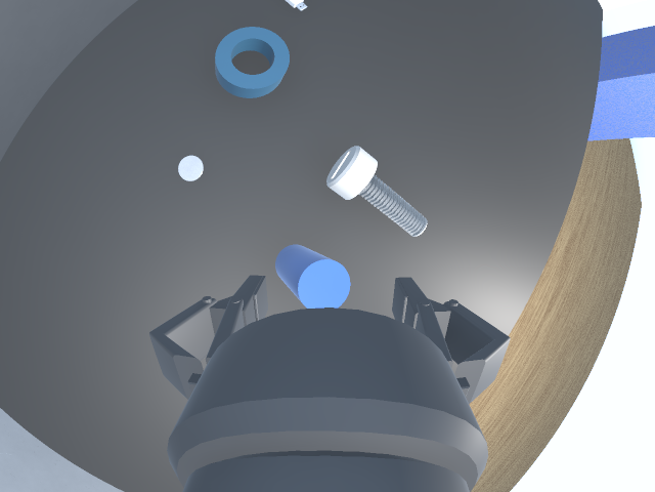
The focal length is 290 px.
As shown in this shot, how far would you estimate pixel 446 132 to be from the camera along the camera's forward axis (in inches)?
10.37

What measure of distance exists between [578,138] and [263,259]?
58.7 centimetres

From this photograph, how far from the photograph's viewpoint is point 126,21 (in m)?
0.149

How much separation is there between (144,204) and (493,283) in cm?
36.7

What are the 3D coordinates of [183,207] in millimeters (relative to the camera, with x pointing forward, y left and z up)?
(192, 103, 28)

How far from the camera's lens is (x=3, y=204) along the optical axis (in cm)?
13.1

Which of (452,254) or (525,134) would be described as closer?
(452,254)

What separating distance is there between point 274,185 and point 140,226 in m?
0.105

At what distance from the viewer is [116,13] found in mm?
325

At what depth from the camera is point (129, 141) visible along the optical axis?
171 millimetres

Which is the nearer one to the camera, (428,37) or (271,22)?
(271,22)

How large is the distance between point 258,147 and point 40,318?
234 millimetres

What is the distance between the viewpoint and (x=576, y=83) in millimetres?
380

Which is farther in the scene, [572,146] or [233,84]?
[572,146]

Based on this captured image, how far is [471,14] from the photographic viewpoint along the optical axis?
0.865 ft

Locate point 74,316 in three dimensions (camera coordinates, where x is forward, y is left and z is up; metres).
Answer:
(0.167, 0.201, -0.056)

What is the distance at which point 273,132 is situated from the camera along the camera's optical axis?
0.208m
